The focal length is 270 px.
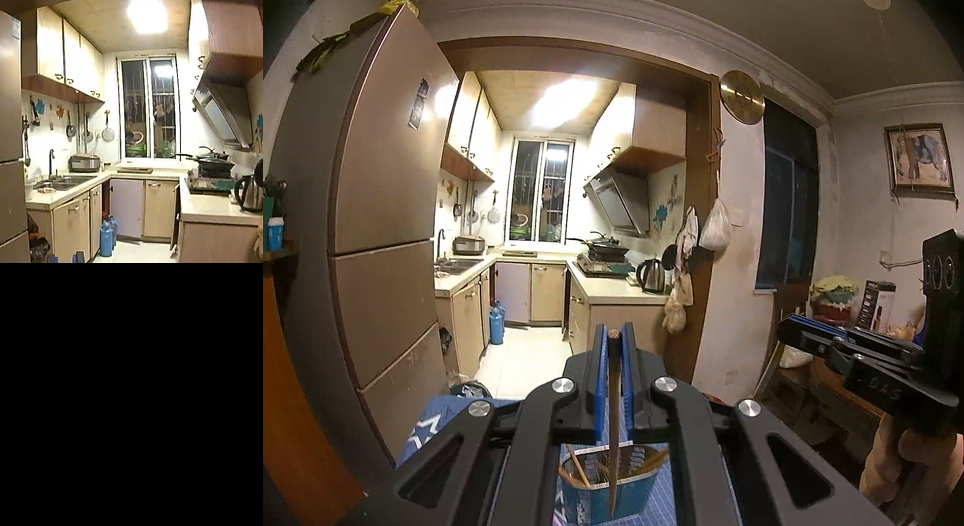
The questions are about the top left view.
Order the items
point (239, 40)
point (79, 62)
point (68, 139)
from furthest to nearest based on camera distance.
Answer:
1. point (68, 139)
2. point (79, 62)
3. point (239, 40)

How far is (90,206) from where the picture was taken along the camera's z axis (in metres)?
2.237

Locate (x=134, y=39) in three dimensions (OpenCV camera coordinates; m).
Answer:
(0.084, -1.077, 2.999)

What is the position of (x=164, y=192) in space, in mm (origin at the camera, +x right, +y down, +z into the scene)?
(369, 634, 2800)

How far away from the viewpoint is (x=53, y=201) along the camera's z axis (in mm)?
1588

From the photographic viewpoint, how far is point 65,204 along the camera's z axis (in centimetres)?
173.3

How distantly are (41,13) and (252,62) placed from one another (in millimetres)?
1508

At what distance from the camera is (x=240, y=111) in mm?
1952

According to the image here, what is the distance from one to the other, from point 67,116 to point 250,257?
97.99 inches

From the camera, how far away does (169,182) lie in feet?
9.249

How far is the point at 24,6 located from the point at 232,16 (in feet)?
4.137

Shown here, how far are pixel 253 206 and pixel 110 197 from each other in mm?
1824

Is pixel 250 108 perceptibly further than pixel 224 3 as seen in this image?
Yes

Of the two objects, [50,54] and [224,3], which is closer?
[224,3]

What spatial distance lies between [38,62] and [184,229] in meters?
1.447

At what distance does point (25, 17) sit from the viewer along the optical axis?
178.2cm

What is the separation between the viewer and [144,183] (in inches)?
113.06

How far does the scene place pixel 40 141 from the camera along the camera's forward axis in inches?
98.57

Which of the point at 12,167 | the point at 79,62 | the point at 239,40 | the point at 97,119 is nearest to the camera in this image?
the point at 12,167

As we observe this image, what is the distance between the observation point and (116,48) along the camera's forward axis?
3279 mm

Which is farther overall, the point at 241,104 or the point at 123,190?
the point at 123,190

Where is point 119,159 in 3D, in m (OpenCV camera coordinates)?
(-0.149, 0.366, 3.457)

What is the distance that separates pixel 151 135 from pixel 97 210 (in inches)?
55.23
